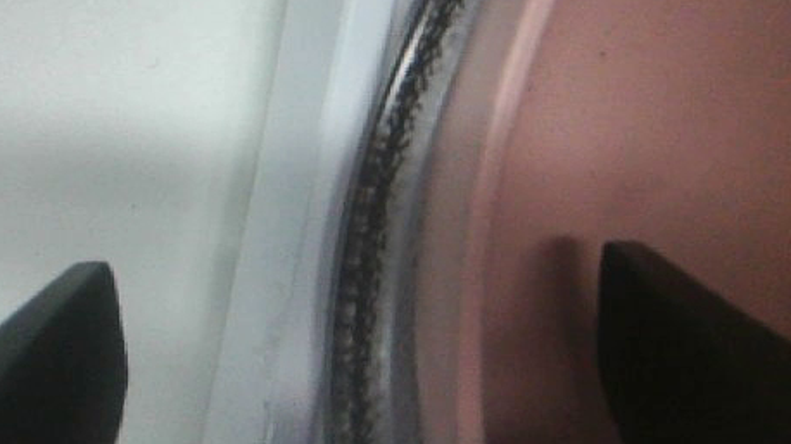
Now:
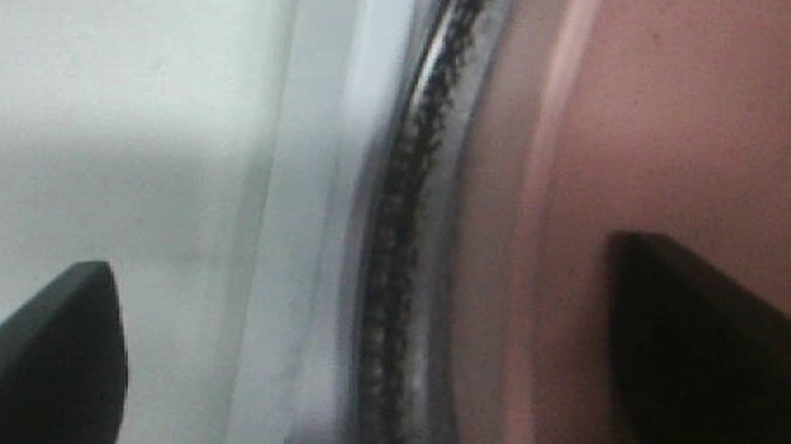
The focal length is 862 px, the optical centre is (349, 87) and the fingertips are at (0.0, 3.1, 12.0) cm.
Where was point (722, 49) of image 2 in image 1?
[664, 62]
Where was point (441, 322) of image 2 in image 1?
[406, 300]
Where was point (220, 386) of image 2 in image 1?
[206, 357]
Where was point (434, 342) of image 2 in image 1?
[399, 318]
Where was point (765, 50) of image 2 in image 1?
[703, 63]
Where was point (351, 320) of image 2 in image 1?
[327, 295]
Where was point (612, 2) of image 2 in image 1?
[559, 25]
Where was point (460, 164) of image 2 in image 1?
[425, 163]
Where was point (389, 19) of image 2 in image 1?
[368, 30]
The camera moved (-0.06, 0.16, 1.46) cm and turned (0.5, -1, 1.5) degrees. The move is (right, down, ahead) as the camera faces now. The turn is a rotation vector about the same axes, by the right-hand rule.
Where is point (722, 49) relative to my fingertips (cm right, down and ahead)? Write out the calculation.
In image 1: (664, 62)
Lens distortion: small
Without the rotation = (664, 62) rotated by (-0.5, 1, -1.5) degrees = (680, 61)
Disparity in x = 680 − 722 = -42 px
Pixels from centre = 680 − 349 = 331 px
Depth = (focal length × move right − pixels from centre × move ahead) / disparity = (862 × (-0.06) − 331 × 1.46) / (-42) = (-51.72 − 483.26) / (-42) = -534.98 / (-42) = 12.7 cm
Right of the camera = (x − centre x) × depth / focal length = (722 − 349) × 12.7 / 862 = 5.5 cm
Down from the camera = (y − centre y) × depth / focal length = (49 − 87) × 12.7 / 862 = -0.6 cm
Offset = (right, down, depth) − fingertips = (5.5, -0.6, 12.7) − (0.0, 3.1, 12.0) = (5.5, -3.7, 0.7) cm
Is that point where the fingertips would close? no
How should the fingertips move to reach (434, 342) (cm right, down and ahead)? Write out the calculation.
In image 1: (399, 318)
Lens distortion: small, but the shift is too small to rely on once the turn is undone
Estimated depth ≈ 11.2 cm
Right of the camera = (x − centre x) × depth / focal length = (434 − 349) × 11.2 / 862 = 1.1 cm
Down from the camera = (y − centre y) × depth / focal length = (342 − 87) × 11.2 / 862 = 3.3 cm
Offset = (right, down, depth) − fingertips = (1.1, 3.3, 11.2) − (0.0, 3.1, 12.0) = (1.1, 0.2, -0.8) cm
Is that point where the fingertips would close? yes
